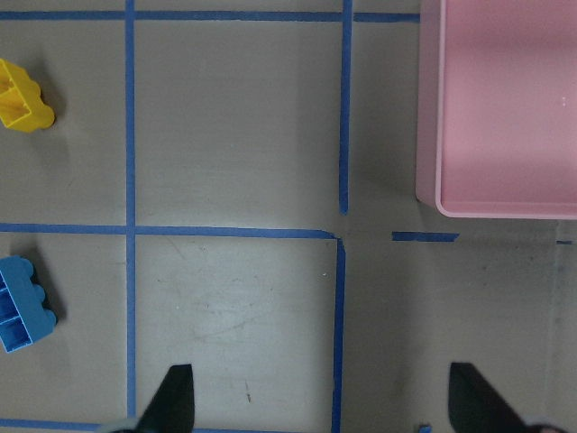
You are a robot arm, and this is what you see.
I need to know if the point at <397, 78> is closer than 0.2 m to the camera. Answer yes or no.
no

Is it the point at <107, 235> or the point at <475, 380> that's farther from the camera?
point at <107, 235>

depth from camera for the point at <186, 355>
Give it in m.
0.467

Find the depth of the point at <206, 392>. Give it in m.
0.471

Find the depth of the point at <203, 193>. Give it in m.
0.443

